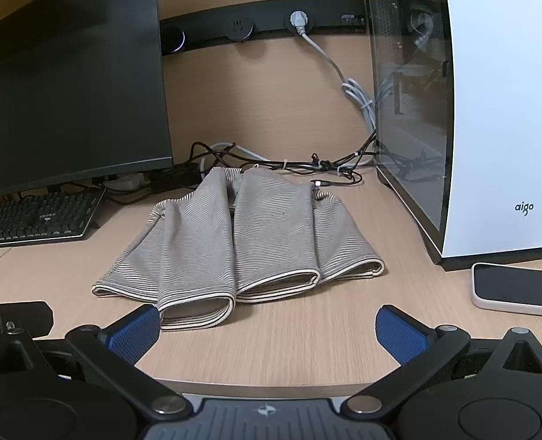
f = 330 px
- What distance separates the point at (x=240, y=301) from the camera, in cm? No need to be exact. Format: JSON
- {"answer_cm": 34}
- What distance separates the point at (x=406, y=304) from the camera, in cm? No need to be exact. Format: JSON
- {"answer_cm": 31}
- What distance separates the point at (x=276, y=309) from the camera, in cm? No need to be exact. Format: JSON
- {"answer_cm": 34}
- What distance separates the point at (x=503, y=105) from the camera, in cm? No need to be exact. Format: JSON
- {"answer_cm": 26}
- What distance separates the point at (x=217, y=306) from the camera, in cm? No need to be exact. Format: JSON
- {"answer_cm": 33}
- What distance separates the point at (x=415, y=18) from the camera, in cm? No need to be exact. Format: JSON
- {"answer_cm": 32}
